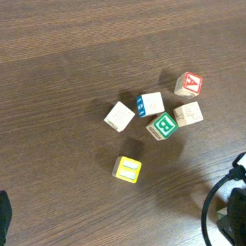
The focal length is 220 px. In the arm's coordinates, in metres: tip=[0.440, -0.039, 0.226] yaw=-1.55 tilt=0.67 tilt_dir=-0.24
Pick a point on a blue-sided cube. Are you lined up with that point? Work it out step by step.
Blue-sided cube: pixel (151, 104)
Spot straight below the gripper: (87, 176)
Offset right in the image ~ 0.088 m
Offset up in the image ~ 0.105 m
Image right, in the arm's axes = (cos(yaw), sin(yaw)) = (cos(-1.55), sin(-1.55)) = (0.021, -1.000)
Image up, in the arm's axes = (-sin(yaw), cos(yaw)) = (1.000, 0.021)
Move = offset right * image right + offset up * image up = 0.088 * (0.021, -1.000) + 0.105 * (1.000, 0.021) = (0.107, -0.086) m
New position = tip + move = (0.440, -0.039) + (0.107, -0.086) = (0.547, -0.125) m
Length of the move = sqrt(0.107**2 + (-0.086)**2) = 0.137 m
Lined up (within 0.02 m)? 0.137 >= 0.02, so no
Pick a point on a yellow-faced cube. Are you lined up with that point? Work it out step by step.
Yellow-faced cube: pixel (127, 169)
Spot straight below the gripper: (87, 176)
Offset right in the image ~ 0.052 m
Offset up in the image ~ 0.011 m
Image right, in the arm's axes = (cos(yaw), sin(yaw)) = (cos(-1.55), sin(-1.55)) = (0.021, -1.000)
Image up, in the arm's axes = (-sin(yaw), cos(yaw)) = (1.000, 0.021)
Move = offset right * image right + offset up * image up = 0.052 * (0.021, -1.000) + 0.011 * (1.000, 0.021) = (0.012, -0.052) m
New position = tip + move = (0.440, -0.039) + (0.012, -0.052) = (0.452, -0.091) m
Length of the move = sqrt(0.012**2 + (-0.052)**2) = 0.053 m
Lined up (within 0.02 m)? 0.053 >= 0.02, so no
